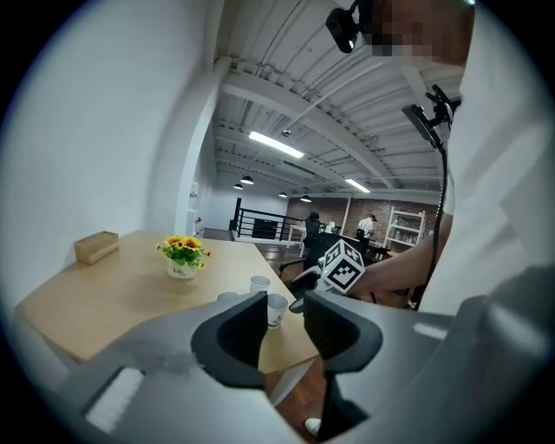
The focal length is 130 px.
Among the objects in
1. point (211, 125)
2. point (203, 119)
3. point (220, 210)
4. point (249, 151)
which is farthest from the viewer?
point (220, 210)

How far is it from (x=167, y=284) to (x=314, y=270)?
0.514 meters

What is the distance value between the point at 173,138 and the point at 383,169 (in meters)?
4.156

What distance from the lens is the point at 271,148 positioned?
3.378m

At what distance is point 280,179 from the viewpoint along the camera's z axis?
482.1cm

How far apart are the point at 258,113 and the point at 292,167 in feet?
7.311

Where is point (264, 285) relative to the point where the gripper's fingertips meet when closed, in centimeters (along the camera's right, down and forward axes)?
(-5.9, 17.2, 33.3)

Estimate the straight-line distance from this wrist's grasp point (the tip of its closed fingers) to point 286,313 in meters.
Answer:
0.384

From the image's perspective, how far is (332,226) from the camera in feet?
12.486

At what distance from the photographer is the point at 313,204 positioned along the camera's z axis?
5520 mm

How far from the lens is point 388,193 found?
141.93 inches

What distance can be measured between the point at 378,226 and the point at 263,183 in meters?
4.408

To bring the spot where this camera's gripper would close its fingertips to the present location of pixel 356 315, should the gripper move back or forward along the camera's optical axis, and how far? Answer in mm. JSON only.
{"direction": "back", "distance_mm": 51}

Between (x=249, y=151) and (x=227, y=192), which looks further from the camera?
(x=227, y=192)

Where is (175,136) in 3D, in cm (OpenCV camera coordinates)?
(-101.2, -84.8, 94.0)

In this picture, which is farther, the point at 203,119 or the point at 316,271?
the point at 203,119

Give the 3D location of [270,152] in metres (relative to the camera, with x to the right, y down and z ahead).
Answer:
(-0.259, -2.033, 3.468)

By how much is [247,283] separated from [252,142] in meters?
3.663

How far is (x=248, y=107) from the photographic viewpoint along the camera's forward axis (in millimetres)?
2010

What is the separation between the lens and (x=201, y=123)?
3.699 ft

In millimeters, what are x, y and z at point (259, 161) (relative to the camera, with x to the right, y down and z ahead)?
(-698, -2206, 4411)

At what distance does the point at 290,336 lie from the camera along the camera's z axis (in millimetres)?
299

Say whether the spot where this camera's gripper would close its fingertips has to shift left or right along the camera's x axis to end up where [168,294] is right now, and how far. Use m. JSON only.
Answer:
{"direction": "left", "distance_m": 0.374}

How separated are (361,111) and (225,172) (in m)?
4.476

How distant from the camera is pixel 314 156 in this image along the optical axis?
3.492m

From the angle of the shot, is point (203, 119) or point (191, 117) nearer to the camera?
point (191, 117)

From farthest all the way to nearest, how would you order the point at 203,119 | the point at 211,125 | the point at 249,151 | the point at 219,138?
the point at 249,151
the point at 219,138
the point at 211,125
the point at 203,119
